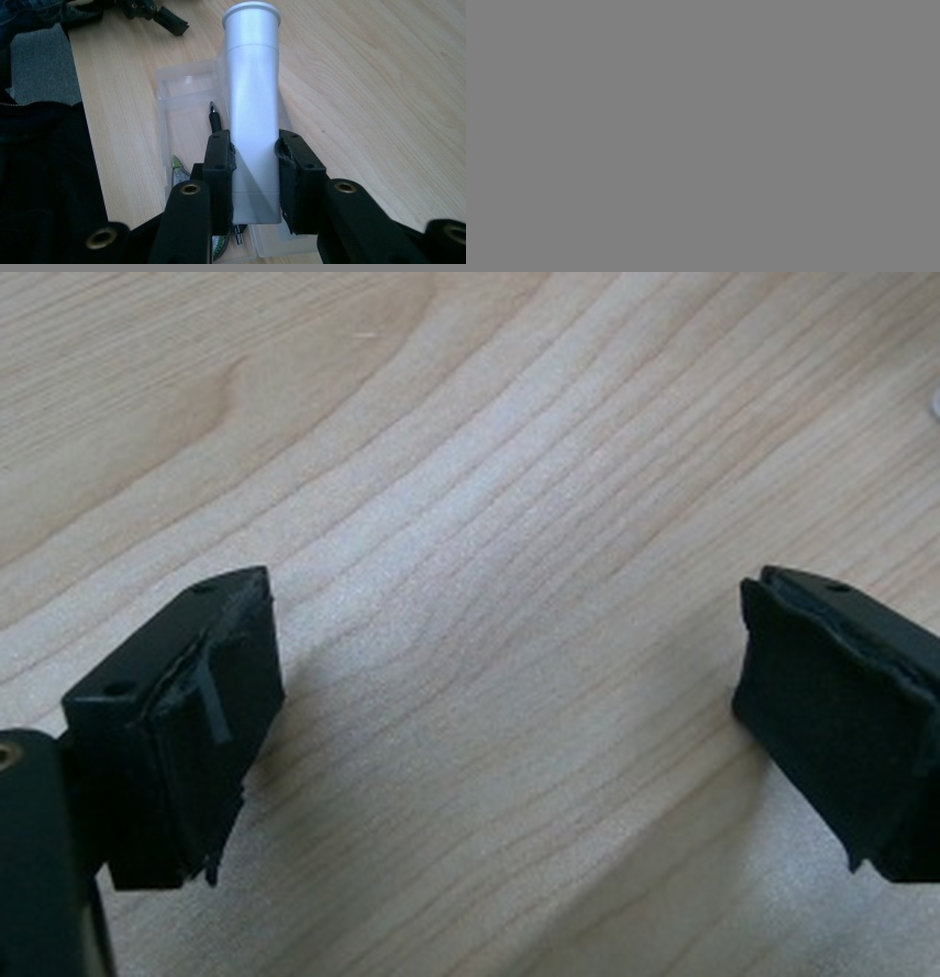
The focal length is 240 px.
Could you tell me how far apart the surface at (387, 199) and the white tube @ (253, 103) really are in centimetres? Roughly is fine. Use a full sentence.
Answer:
The straight-line distance between the surface at (387, 199) and the white tube @ (253, 103) is 21 centimeters.
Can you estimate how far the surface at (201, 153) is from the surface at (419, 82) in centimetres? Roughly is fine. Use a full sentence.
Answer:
Measured in 3D, the distance from the surface at (419, 82) to the surface at (201, 153) is 26 centimeters.
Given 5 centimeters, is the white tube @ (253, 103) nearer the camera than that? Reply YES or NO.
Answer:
NO
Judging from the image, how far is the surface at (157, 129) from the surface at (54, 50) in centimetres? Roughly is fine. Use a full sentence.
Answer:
The segment joining the surface at (157, 129) and the surface at (54, 50) has a length of 127 centimeters.
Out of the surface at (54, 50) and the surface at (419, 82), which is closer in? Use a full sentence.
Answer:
Between the surface at (419, 82) and the surface at (54, 50), the nearer to the camera turns out to be the surface at (419, 82).
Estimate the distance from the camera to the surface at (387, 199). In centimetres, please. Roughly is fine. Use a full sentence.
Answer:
From where the picture was taken, the surface at (387, 199) is about 22 centimeters away.
